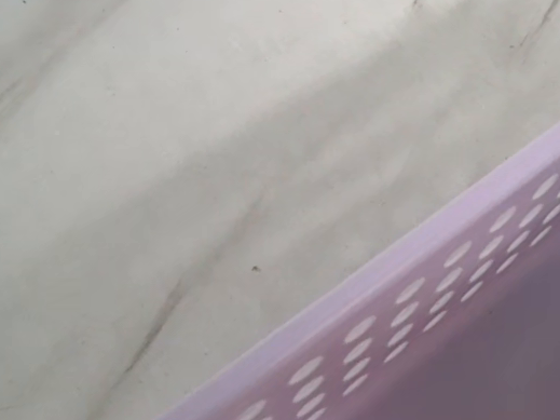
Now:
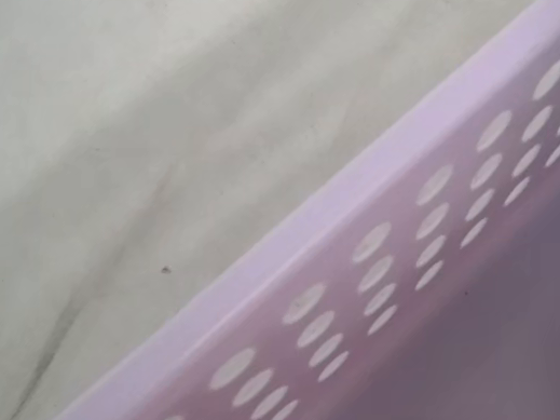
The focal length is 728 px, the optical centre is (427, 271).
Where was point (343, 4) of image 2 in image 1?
[408, 77]
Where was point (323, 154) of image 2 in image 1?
[385, 192]
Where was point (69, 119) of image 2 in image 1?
[184, 141]
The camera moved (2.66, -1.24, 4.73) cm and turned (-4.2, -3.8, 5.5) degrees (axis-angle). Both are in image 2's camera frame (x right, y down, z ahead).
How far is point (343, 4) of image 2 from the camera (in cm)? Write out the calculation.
Same point in image 1: (408, 77)
Lens distortion: small, but non-square pixels can throw off triangulation
Estimated depth ≈ 20.3 cm
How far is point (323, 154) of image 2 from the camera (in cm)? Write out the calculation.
Same point in image 1: (385, 192)
Lens distortion: small, but non-square pixels can throw off triangulation
Estimated depth ≈ 19.1 cm
